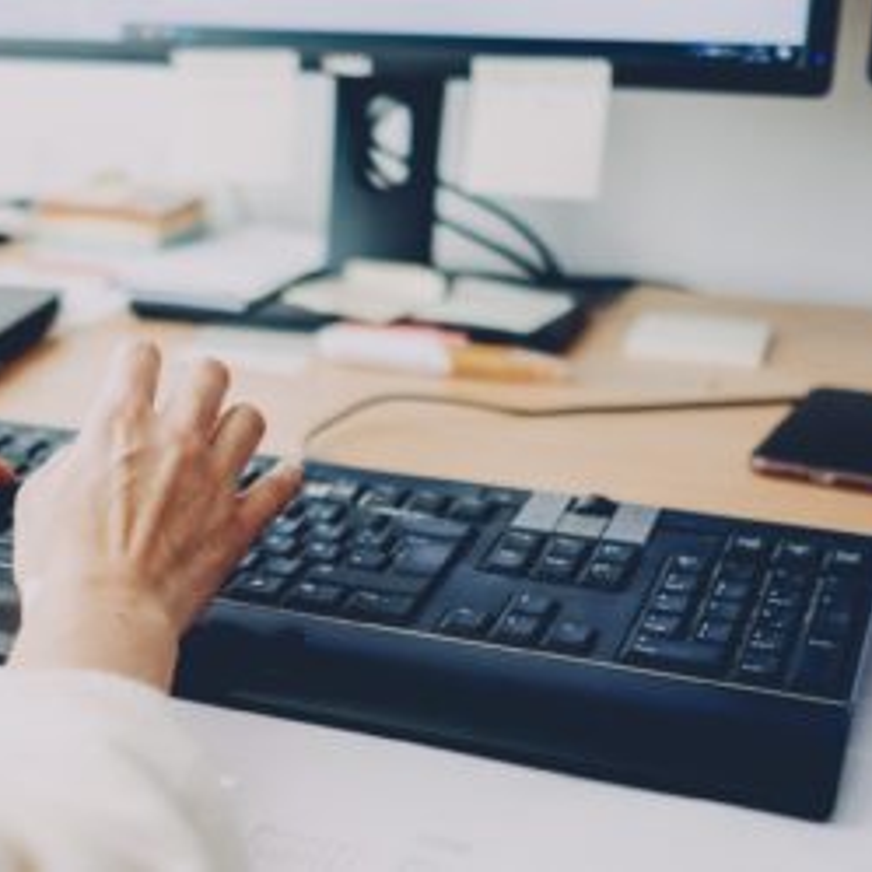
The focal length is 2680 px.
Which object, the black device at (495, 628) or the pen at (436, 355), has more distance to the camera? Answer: the pen
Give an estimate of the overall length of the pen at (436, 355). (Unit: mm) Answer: 144 millimeters
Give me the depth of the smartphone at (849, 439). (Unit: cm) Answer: 137.6 centimeters
